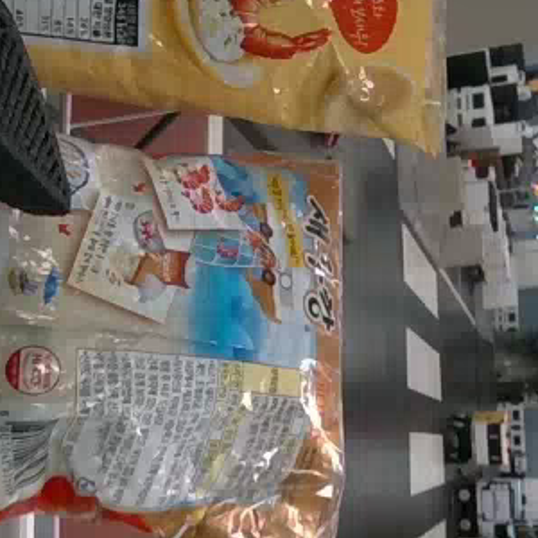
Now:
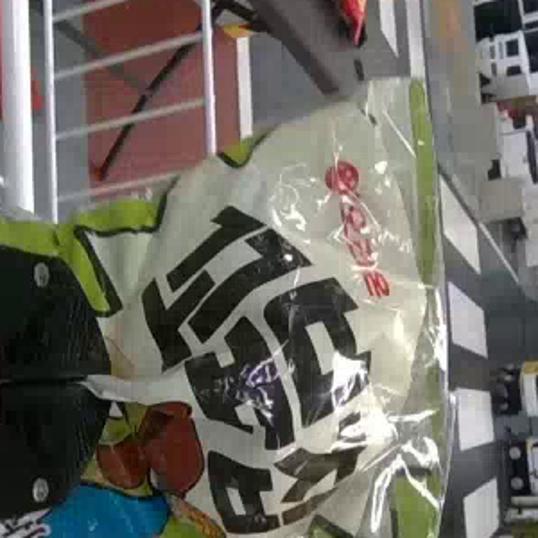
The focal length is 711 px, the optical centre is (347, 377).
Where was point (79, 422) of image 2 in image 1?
out of view
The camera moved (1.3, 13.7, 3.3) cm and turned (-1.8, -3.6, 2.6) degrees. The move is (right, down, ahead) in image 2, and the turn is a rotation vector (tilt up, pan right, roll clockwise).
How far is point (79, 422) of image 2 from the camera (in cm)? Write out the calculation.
Match in image 1: out of view, so can't triangulate
Estimated depth: about 14.8 cm
